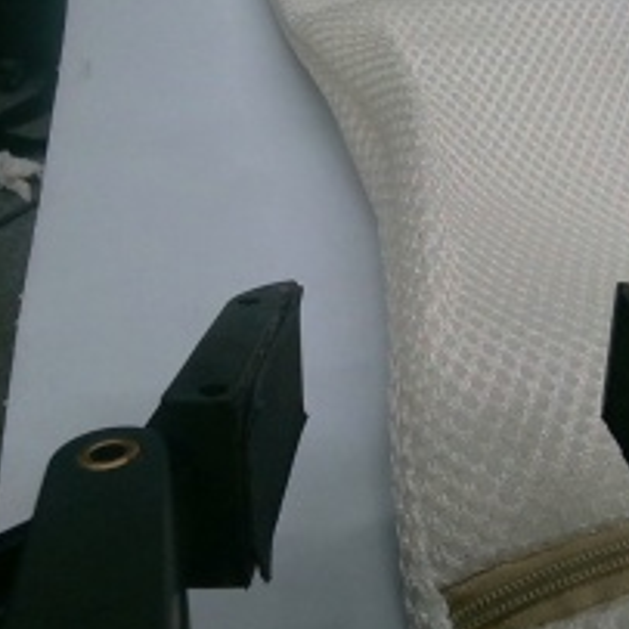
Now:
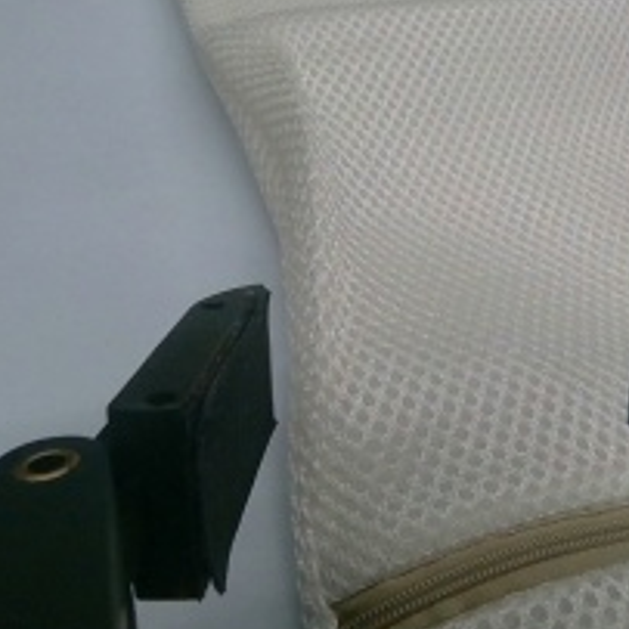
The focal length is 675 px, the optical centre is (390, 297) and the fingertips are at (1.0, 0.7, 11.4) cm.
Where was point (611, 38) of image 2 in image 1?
out of view
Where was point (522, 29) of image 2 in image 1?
[625, 24]
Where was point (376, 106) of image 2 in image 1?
[479, 89]
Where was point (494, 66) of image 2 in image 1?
[597, 58]
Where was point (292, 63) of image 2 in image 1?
[395, 43]
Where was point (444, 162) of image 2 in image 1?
[549, 148]
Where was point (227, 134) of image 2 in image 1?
[323, 120]
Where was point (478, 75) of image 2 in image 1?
[582, 66]
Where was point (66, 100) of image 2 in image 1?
[161, 84]
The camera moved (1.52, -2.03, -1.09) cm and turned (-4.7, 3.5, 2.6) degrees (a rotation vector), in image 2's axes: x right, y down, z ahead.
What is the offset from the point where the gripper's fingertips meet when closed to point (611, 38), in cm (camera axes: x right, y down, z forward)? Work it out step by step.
Match in image 1: out of view, so can't triangulate
Depth by eye ≈ 23.7 cm
Right of the camera = (x - centre x) × depth / focal length = (611 - 390) × 23.7 / 675 = 7.8 cm
Down from the camera = (y - centre y) × depth / focal length = (38 - 297) × 23.7 / 675 = -9.1 cm
From the fingertips = (right, down, depth) - fingertips = (7.8, -9.1, 23.7) - (1.0, 0.7, 11.4) = (6.8, -9.8, 12.3) cm
Between the fingers? no
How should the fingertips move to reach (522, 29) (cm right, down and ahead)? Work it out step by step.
Match in image 1: (625, 24)
Lens distortion: small
With the camera's turn undone = (625, 24) rotated by (4.7, -3.5, -2.6) degrees = (574, -47)
Disparity in y = -47 - 29 = -76 px
Pixels from centre = -47 - 297 = -344 px
Depth = (focal length × move down - pixels from centre × move ahead) / disparity = (675 × (-2.03) - (-344) × (-1.09)) / (-76) = (-1370.25 - 374.96) / (-76) = -1745.21 / (-76) = 23.0 cm
Right of the camera = (x - centre x) × depth / focal length = (522 - 390) × 23.0 / 675 = 4.5 cm
Down from the camera = (y - centre y) × depth / focal length = (29 - 297) × 23.0 / 675 = -9.1 cm
From the fingertips = (right, down, depth) - fingertips = (4.5, -9.1, 23.0) - (1.0, 0.7, 11.4) = (3.5, -9.8, 11.6) cm
Between the fingers? no
